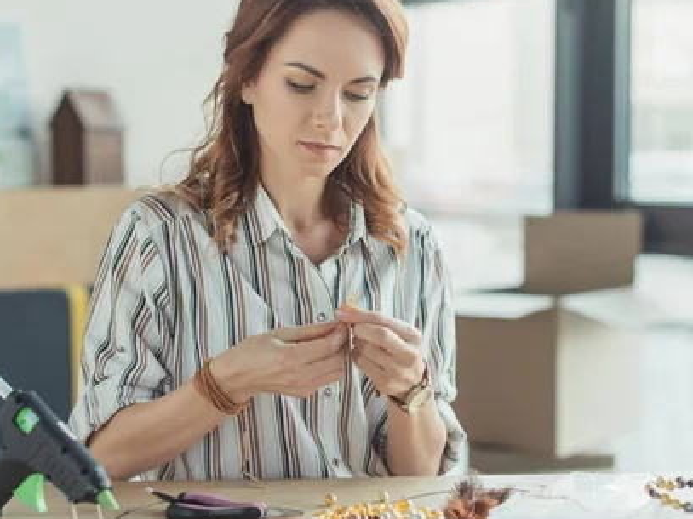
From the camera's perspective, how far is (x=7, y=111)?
3.57m

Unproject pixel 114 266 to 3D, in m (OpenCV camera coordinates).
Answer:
(-0.33, 0.01, 1.82)

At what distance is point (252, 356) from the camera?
1.61 m

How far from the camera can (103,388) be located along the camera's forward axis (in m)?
1.75

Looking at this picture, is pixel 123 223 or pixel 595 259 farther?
pixel 595 259

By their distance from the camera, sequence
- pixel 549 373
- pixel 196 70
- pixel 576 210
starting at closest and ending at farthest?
pixel 549 373
pixel 576 210
pixel 196 70

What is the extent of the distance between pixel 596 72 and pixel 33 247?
1.55 m

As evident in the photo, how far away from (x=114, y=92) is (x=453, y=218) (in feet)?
3.54

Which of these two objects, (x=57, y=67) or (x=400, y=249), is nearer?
(x=400, y=249)

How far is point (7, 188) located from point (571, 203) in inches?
60.5

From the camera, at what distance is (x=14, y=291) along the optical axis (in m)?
3.26

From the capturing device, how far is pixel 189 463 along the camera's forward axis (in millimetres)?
1801

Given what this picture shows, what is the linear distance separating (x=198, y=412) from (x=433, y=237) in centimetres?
53

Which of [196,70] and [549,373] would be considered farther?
[196,70]

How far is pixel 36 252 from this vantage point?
135 inches

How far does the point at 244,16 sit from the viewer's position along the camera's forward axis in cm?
184

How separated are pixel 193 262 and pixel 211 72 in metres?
2.24

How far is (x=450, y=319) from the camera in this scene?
199 centimetres

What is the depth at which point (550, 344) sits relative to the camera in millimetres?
2789

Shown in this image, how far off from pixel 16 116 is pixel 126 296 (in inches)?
76.8

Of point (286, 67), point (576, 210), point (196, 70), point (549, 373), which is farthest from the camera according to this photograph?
point (196, 70)

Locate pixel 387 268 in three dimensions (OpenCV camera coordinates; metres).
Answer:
(0.06, 0.01, 1.94)

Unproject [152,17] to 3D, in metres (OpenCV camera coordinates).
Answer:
(-0.59, -0.73, 3.87)
